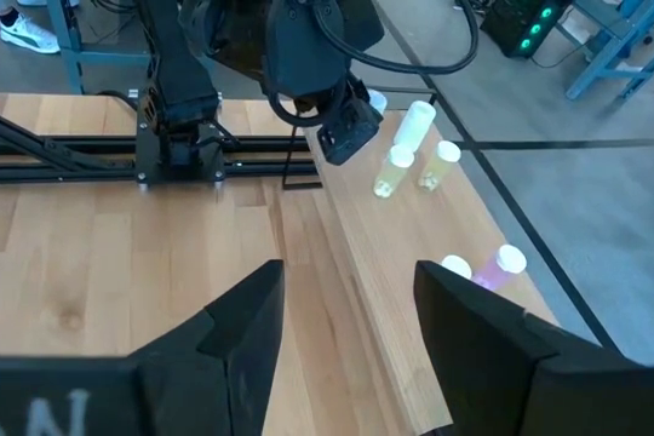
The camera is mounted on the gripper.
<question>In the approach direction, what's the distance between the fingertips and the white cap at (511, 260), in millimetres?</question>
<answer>approx. 226 millimeters</answer>
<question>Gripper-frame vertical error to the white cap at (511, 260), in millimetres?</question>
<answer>down by 111 millimeters</answer>
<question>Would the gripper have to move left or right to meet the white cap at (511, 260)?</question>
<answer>right</answer>
